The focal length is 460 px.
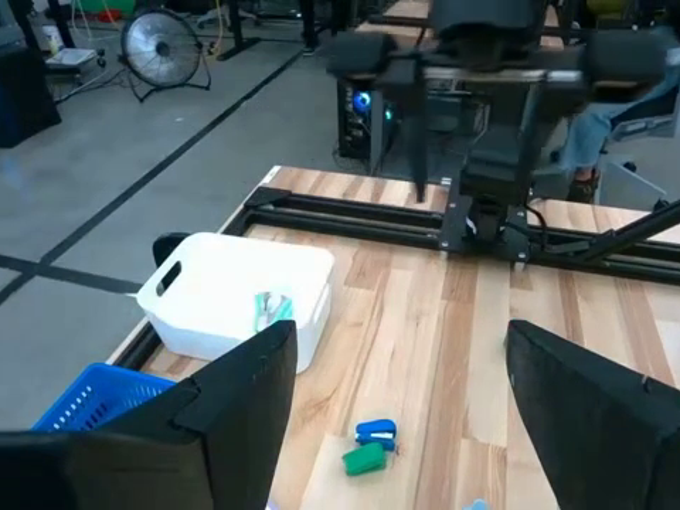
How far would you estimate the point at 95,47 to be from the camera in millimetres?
4415

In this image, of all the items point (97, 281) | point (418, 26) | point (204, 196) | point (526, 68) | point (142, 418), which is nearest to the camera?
point (142, 418)

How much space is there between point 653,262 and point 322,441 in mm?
514

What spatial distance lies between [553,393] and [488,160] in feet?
1.684

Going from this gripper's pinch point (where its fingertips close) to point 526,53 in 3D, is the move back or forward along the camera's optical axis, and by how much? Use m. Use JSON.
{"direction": "forward", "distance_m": 0.154}

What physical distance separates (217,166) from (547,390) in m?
2.799

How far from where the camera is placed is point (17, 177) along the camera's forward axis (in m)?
2.700

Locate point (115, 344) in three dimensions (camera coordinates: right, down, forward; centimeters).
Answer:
(-79.9, 32.2, 166.7)

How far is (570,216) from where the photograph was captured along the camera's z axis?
0.729 meters

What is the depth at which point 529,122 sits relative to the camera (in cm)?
26.6

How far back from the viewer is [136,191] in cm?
252.7

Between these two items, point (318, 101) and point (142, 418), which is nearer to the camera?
point (142, 418)

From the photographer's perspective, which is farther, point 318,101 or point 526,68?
point 318,101

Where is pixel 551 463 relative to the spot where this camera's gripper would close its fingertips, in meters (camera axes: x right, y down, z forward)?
(0.025, 0.020, -0.024)

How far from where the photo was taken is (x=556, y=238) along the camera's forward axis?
66.3 cm

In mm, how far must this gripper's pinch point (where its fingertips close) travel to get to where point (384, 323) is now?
464

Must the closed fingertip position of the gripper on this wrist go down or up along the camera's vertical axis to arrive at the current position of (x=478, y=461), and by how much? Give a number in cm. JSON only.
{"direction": "down", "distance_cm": 17.5}

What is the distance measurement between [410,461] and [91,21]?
5.819m

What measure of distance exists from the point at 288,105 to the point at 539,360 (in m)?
3.575

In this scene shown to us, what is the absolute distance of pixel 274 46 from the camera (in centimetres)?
479.3

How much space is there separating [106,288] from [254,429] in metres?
2.064

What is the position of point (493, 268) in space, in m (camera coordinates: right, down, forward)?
(0.218, 0.019, 0.641)

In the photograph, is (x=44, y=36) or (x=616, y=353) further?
(x=44, y=36)

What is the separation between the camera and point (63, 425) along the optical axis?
43.2 cm

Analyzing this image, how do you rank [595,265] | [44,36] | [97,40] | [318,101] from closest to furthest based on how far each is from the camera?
[595,265] < [318,101] < [44,36] < [97,40]

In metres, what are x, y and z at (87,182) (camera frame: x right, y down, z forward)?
(-1.414, -0.408, 2.632)

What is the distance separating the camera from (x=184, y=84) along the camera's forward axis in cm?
383.5
